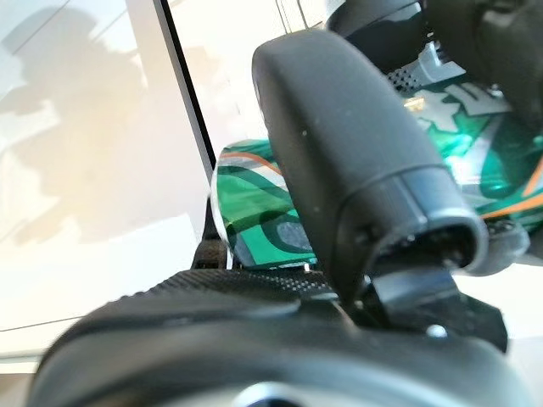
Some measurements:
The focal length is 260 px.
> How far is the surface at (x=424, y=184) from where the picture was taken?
It's about 4.9 cm away.
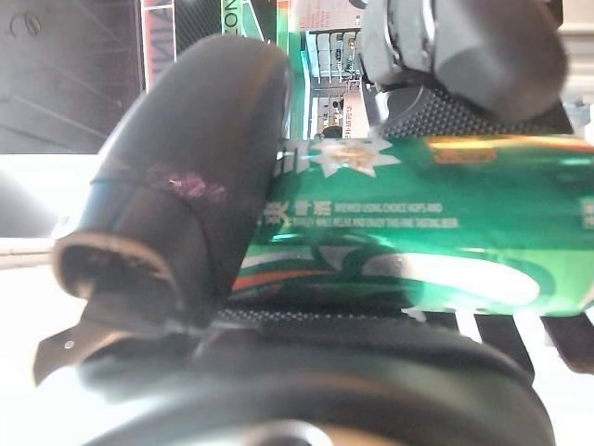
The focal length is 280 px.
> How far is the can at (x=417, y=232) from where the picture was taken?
It's about 7.0 cm away.
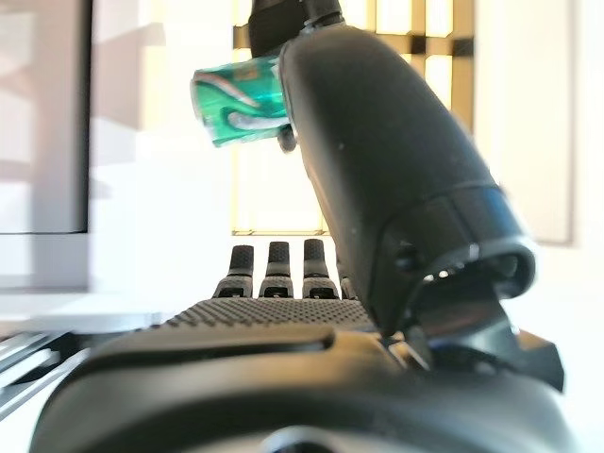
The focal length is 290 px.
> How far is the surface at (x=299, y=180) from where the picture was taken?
It's about 92.3 cm away.
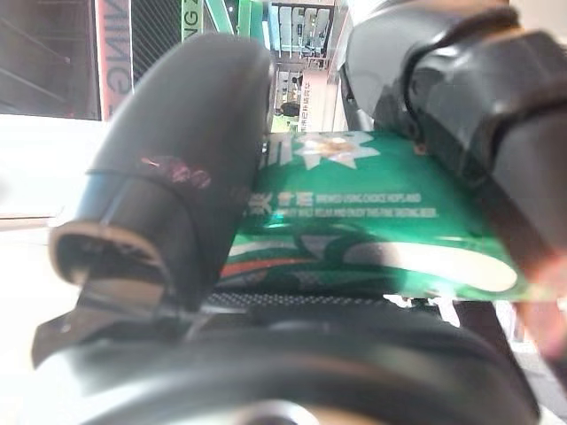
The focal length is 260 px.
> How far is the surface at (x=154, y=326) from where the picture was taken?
It's about 5.2 cm away.
